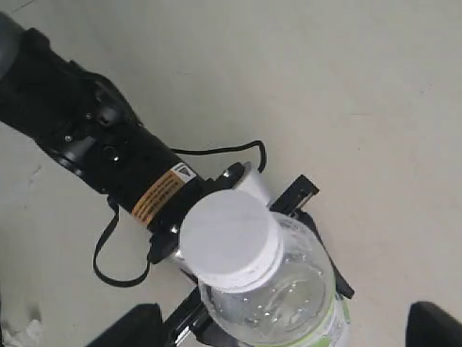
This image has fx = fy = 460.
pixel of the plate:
No plate visible.
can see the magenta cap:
No.
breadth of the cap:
1.7 inches.
